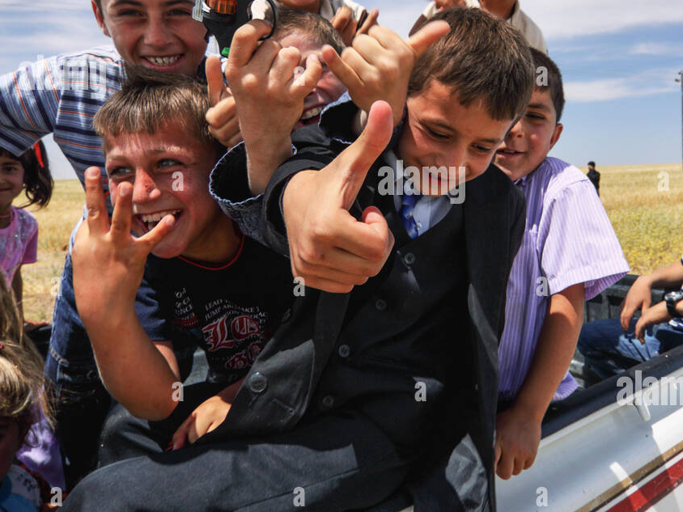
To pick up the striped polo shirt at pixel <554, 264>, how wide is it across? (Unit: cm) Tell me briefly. 40.1 cm wide.
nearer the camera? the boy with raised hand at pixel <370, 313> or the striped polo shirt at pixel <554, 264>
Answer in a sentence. The boy with raised hand is nearer the lens.
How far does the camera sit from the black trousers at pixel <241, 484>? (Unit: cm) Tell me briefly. Roughly 81.6 cm.
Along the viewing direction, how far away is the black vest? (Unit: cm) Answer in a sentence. It's about 93.4 cm away.
